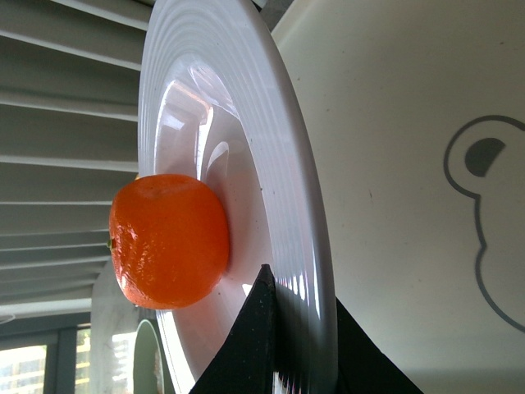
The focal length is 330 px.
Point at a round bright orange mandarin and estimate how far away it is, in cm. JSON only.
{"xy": [168, 226], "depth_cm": 14.9}
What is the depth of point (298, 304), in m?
0.071
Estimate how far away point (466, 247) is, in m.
0.138
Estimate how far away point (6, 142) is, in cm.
42.4
